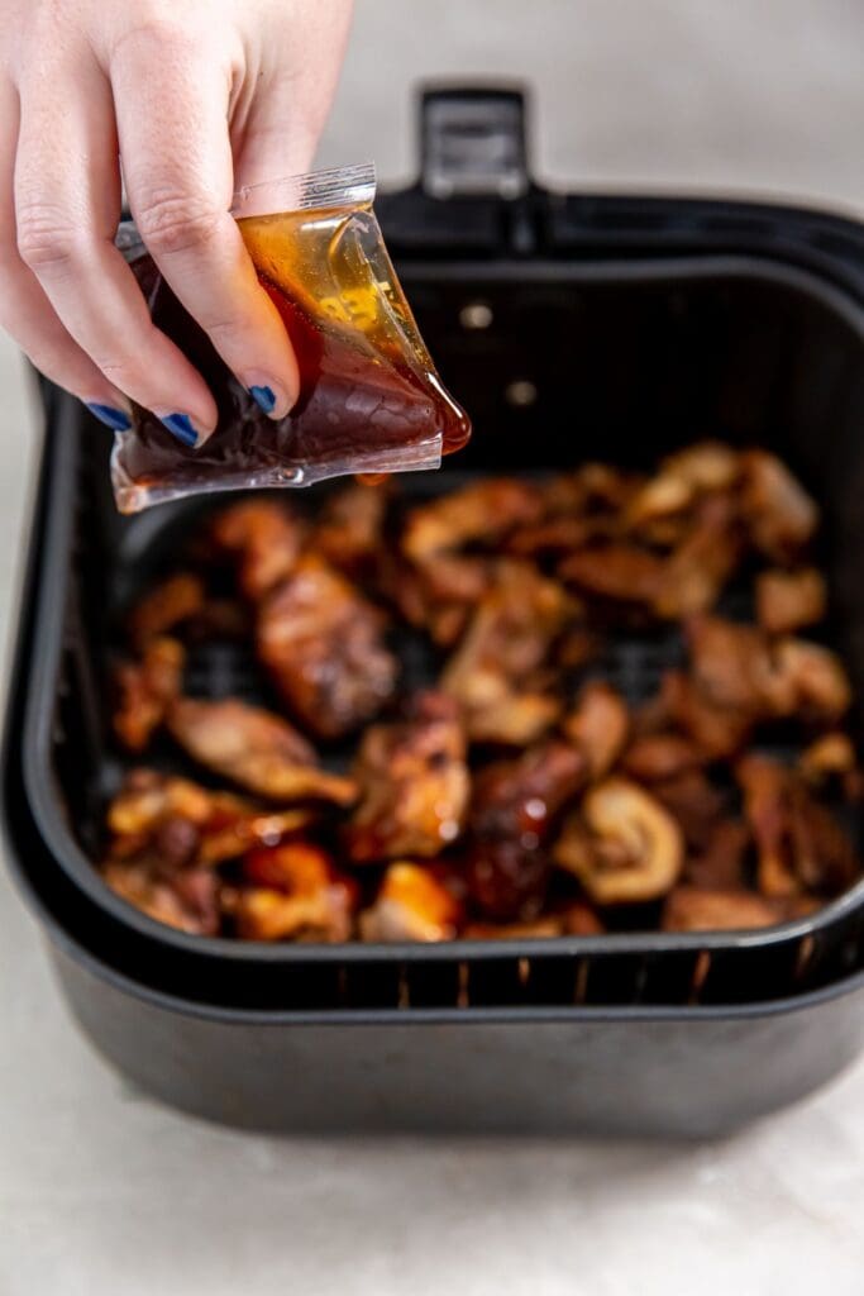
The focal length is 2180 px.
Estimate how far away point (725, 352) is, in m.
0.68
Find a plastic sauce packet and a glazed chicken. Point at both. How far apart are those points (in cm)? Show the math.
Plastic sauce packet: pixel (329, 342), depth ≈ 48.3 cm
Glazed chicken: pixel (256, 751), depth ≈ 63.3 cm
Difference in the image plane ≈ 10.1 cm
Depth difference = 63.3 − 48.3 = 15.0 cm
Total distance = √(difference in the image plane² + depth difference²) = √(10.1² + 15.0²) = 18.1 cm
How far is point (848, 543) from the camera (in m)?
0.67
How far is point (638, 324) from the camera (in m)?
0.67
